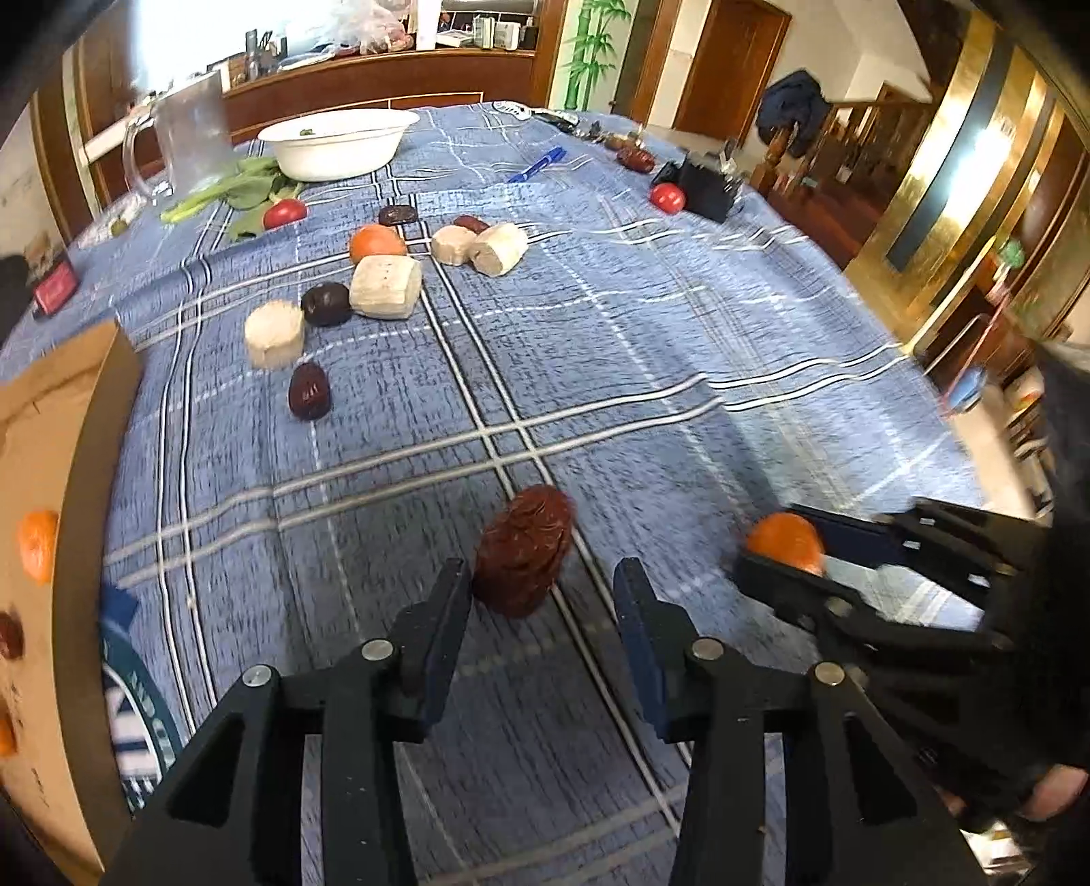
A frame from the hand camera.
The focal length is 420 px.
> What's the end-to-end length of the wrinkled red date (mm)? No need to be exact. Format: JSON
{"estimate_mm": 44}
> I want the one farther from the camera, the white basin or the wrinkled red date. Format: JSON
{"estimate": "white basin"}
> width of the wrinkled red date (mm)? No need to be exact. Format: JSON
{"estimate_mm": 26}
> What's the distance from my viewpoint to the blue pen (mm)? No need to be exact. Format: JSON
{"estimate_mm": 323}
